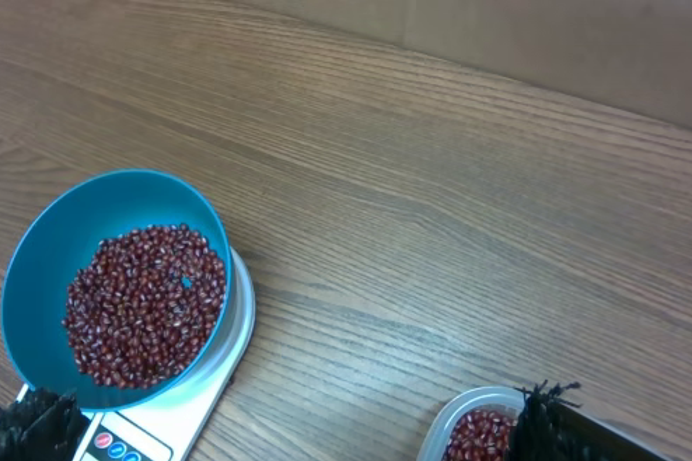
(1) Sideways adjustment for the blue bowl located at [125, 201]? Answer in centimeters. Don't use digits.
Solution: Fourteen centimetres left.
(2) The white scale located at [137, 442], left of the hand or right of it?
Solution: Left.
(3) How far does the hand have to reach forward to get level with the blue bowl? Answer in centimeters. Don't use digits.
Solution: Twenty-seven centimetres.
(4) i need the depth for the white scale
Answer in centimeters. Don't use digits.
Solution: Thirty-five centimetres.
